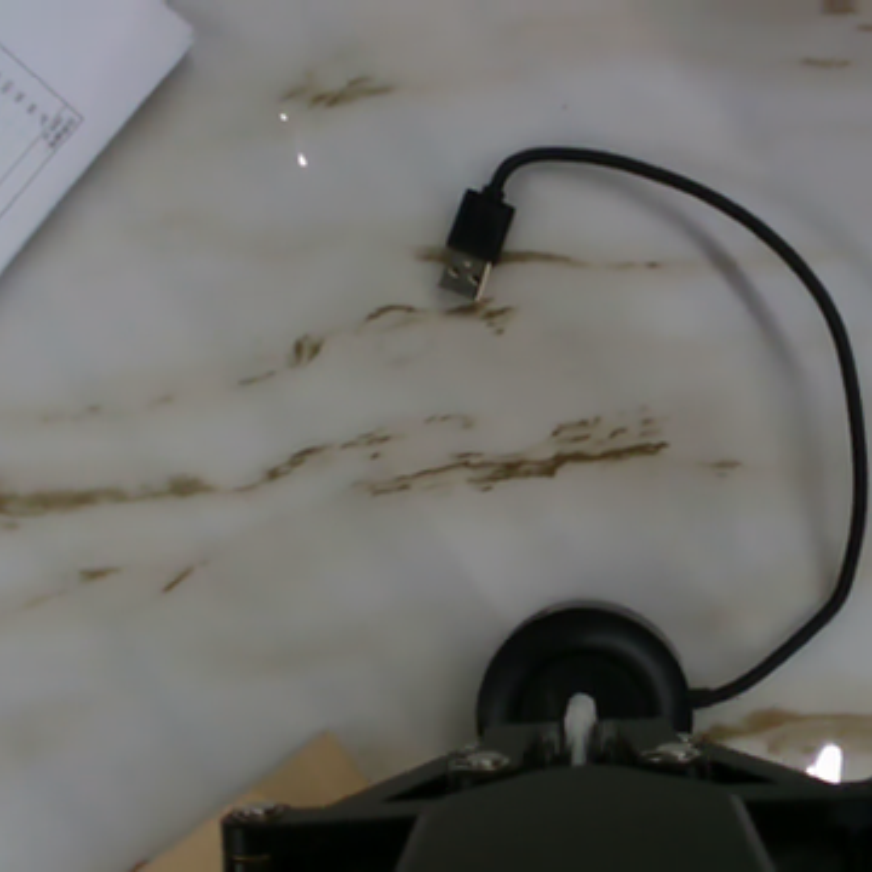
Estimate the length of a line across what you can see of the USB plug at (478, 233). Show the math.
Real size ≈ 3.1 cm
Opposite edges: (458, 292), (493, 191)
Size in the image = sqrt((493 - 458)^2 + (292 - 191)^2) = 107 px
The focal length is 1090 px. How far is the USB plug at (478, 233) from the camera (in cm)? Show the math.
Depth = focal length * real size / size in the image = 1090 * 3.1 / 107 = 31.6 cm
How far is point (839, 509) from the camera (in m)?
0.314
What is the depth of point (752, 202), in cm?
31.7
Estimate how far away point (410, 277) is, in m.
0.321
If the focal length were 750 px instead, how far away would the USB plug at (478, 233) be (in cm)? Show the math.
Depth = focal length * real size / size in the image = 750 * 3.1 / 107 = 21.7 cm
